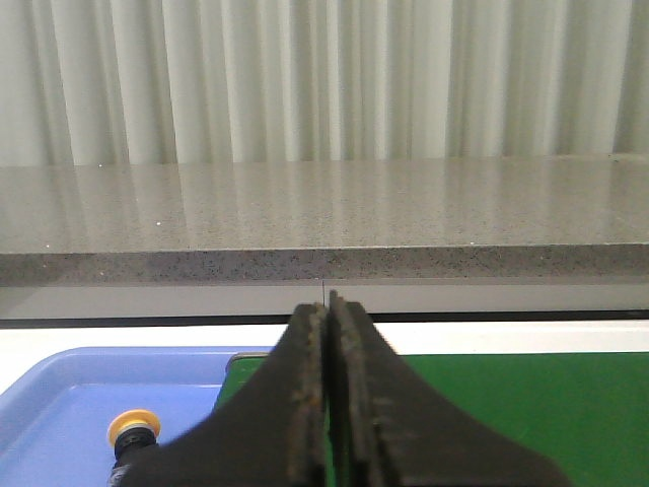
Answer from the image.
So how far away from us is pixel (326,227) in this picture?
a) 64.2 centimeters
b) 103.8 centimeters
a

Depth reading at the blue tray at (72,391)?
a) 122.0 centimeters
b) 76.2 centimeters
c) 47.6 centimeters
c

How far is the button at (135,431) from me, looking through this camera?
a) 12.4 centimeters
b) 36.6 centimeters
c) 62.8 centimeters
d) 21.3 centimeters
b

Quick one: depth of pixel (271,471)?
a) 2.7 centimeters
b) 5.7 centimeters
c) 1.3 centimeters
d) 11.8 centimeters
b

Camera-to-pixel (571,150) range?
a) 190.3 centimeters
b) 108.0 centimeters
b

